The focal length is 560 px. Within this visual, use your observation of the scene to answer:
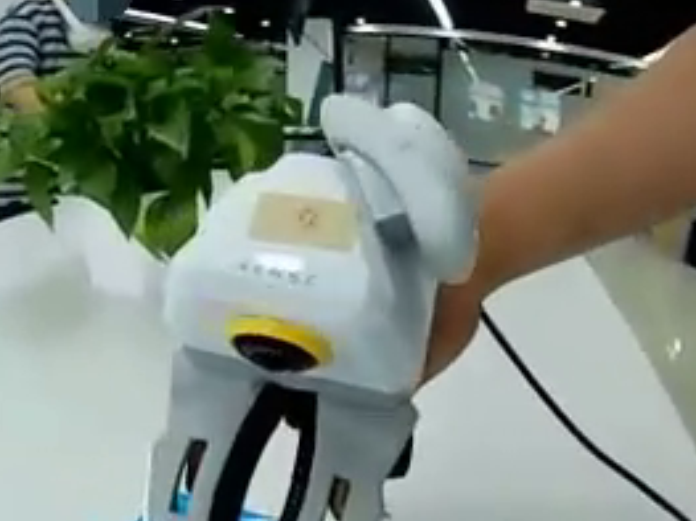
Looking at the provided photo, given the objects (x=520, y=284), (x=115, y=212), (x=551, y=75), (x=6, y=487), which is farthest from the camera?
(x=551, y=75)

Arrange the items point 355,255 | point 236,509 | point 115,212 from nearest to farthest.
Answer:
point 355,255 < point 236,509 < point 115,212

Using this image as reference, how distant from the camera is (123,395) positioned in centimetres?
41.4

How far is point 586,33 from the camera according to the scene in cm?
549.1

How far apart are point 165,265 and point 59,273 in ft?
0.662

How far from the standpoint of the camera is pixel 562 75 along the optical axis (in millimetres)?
5695

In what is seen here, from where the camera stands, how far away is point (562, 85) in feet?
18.762

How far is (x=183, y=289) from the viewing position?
0.137m

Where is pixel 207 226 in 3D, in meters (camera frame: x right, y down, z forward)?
(-0.035, -0.009, 0.138)

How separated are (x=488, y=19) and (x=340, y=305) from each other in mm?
6305

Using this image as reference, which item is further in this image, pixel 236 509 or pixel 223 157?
pixel 223 157

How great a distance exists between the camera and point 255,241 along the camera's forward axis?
130mm

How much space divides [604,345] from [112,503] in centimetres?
55.7

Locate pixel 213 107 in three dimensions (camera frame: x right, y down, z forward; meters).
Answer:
(-0.133, -0.162, 0.556)

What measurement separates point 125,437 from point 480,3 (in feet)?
20.258

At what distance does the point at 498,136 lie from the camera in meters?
5.923

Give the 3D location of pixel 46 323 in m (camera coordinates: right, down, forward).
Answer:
(-0.323, 0.061, 0.539)

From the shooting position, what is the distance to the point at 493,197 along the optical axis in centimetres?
23.2

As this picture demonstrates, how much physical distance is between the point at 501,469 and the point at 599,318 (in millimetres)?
411

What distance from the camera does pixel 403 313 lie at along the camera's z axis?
14.1 cm

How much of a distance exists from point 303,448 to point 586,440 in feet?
1.031

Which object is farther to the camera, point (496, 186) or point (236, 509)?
point (496, 186)

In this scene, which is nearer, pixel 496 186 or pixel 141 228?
pixel 496 186
